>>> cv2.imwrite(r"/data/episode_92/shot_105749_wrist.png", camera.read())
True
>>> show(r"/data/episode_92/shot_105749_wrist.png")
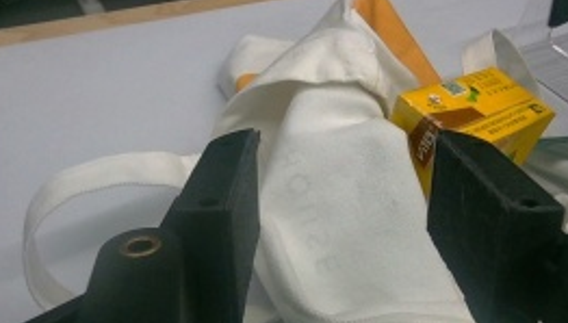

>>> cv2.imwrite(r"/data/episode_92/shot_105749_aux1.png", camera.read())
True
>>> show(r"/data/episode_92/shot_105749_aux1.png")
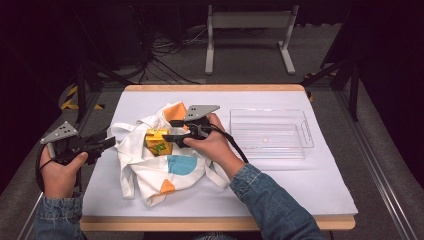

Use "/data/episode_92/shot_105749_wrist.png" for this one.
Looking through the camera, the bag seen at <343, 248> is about 17.8 centimetres away.
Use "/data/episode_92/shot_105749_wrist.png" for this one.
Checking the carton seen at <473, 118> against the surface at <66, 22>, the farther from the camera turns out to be the surface at <66, 22>.
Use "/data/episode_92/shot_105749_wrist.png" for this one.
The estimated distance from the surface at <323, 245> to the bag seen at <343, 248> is 0.8 centimetres.
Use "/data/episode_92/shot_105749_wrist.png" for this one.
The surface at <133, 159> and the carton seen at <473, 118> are 15.3 centimetres apart.
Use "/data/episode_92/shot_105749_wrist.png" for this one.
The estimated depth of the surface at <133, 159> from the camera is 22.1 centimetres.
